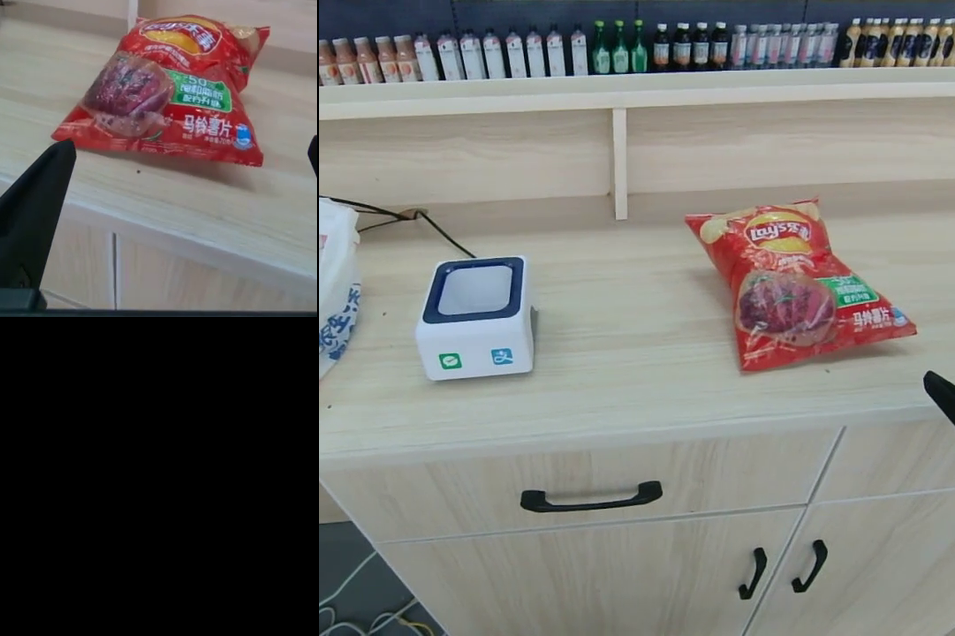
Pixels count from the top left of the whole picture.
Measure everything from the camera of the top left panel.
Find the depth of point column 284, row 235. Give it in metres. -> 0.21 m
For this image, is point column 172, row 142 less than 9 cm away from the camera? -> Nope
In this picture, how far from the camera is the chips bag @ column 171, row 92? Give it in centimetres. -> 24 cm
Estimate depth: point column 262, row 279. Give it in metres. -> 0.19 m
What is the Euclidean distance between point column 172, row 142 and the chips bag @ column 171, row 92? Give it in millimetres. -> 40 mm
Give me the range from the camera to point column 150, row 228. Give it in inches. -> 8 in
